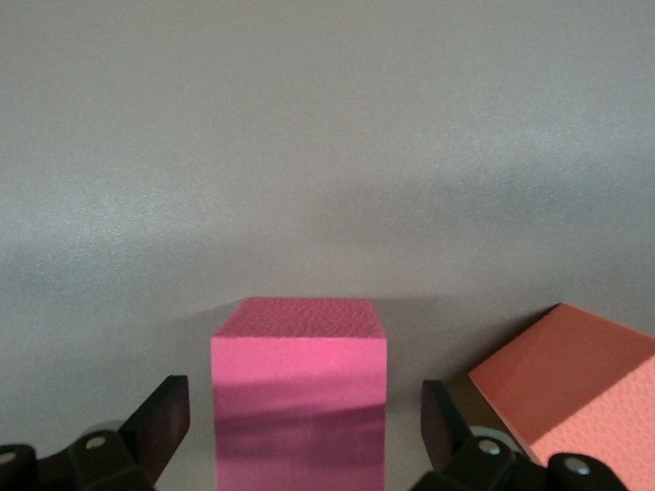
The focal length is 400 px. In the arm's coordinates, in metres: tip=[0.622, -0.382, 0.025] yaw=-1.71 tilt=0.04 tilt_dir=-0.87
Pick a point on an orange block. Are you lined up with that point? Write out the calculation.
Orange block: at (574, 385)
Where the gripper would land: (305, 399)
Gap right in the image ≈ 0.101 m
Gap up in the image ≈ 0.011 m
Image right, in the arm's axes = (cos(yaw), sin(yaw)) = (cos(-1.71), sin(-1.71)) = (-0.139, -0.990)
Image up, in the arm's axes = (-sin(yaw), cos(yaw)) = (0.990, -0.139)
Move = gap right · image right + gap up · image up = 0.101 · (-0.139, -0.990) + 0.011 · (0.990, -0.139) = (-0.003, -0.102) m
Goal = tip + move = (0.622, -0.382) + (-0.003, -0.102) = (0.619, -0.484) m
Distance to move = √((-0.003)² + (-0.102)²) = 0.102 m
Lined up (within 0.02 m)? 0.102 ≥ 0.02, so no
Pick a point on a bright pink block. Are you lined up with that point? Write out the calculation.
Bright pink block: at (299, 393)
Where the gripper would land: (305, 399)
Gap right in the image ≈ -0.001 m
Gap up in the image ≈ 0.016 m
Image right, in the arm's axes = (cos(yaw), sin(yaw)) = (cos(-1.71), sin(-1.71)) = (-0.139, -0.990)
Image up, in the arm's axes = (-sin(yaw), cos(yaw)) = (0.990, -0.139)
Move = gap right · image right + gap up · image up = -0.001 · (-0.139, -0.990) + 0.016 · (0.990, -0.139) = (0.016, -0.001) m
Goal = tip + move = (0.622, -0.382) + (0.016, -0.001) = (0.638, -0.383) m
Distance to move = √(0.016² + (-0.001)²) = 0.016 m
Lined up (within 0.02 m)? 0.016 < 0.02, so yes
